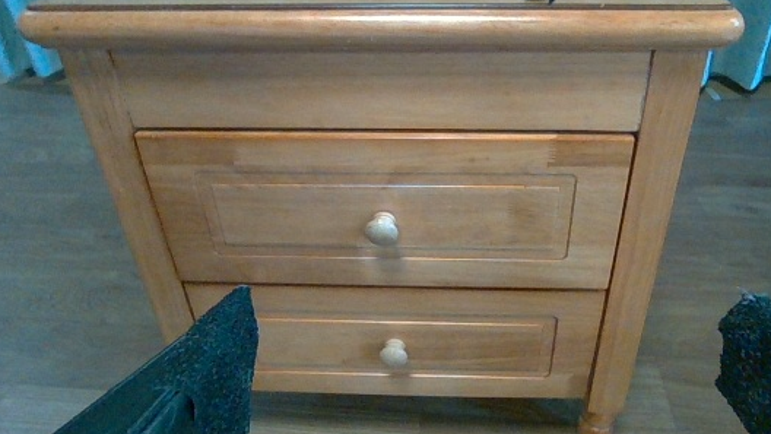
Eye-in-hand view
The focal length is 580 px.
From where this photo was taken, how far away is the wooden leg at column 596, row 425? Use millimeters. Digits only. 605
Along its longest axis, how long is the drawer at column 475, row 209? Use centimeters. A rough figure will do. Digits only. 37
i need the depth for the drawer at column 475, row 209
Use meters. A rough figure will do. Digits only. 0.45
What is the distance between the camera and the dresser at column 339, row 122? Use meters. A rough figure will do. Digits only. 0.42
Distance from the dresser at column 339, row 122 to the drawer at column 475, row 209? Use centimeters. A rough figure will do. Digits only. 12
